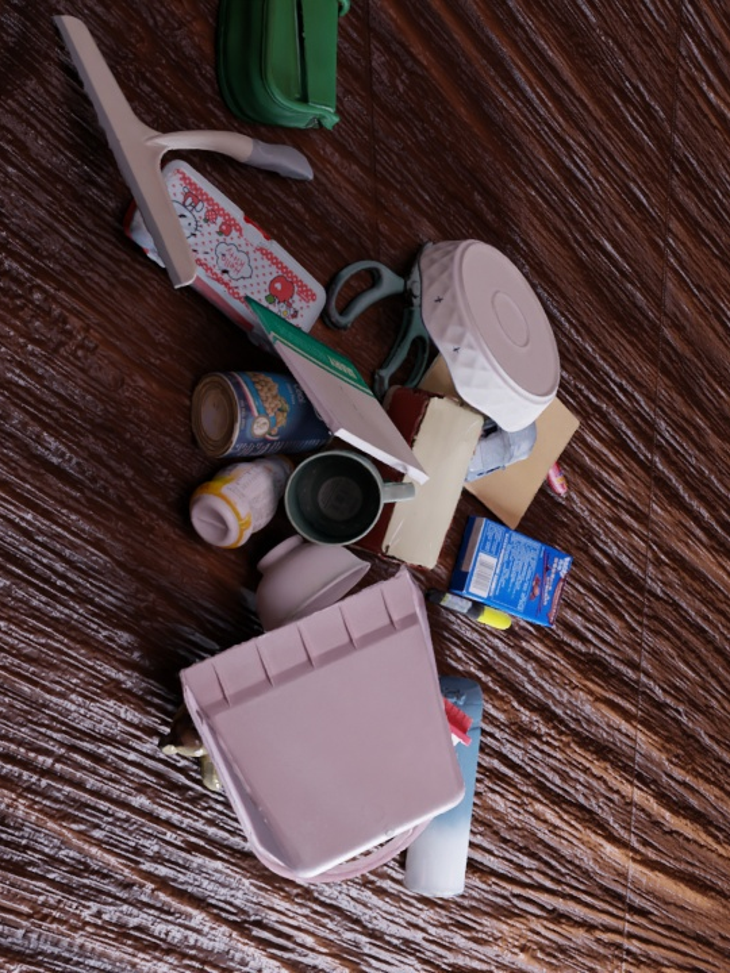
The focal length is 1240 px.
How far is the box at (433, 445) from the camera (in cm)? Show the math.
Endpoints: (439, 396), (387, 558)
Real span ~ 16.6 cm
Span in pixels = sqrt((439 - 387)**2 + (558 - 396)**2) = 170 px
Distance = focal length * real span / span in pixels = 1240 * 16.6 / 170 = 121.1 cm
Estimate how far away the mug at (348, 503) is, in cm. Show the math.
Endpoints: (282, 495), (414, 495)
Real span ~ 11.7 cm
Span in pixels = 414 - 282 = 132 px
Distance = focal length * real span / span in pixels = 1240 * 11.7 / 132 = 109.9 cm
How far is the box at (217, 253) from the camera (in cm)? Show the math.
Endpoints: (162, 167), (322, 309)
Real span ~ 18.6 cm
Span in pixels = sqrt((322 - 162)**2 + (309 - 167)**2) = 214 px
Distance = focal length * real span / span in pixels = 1240 * 18.6 / 214 = 107.8 cm
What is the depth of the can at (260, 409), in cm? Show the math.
Endpoints: (192, 431), (325, 425)
Real span ~ 11.8 cm
Span in pixels = sqrt((325 - 192)**2 + (431 - 425)**2) = 133 px
Distance = focal length * real span / span in pixels = 1240 * 11.8 / 133 = 110.0 cm
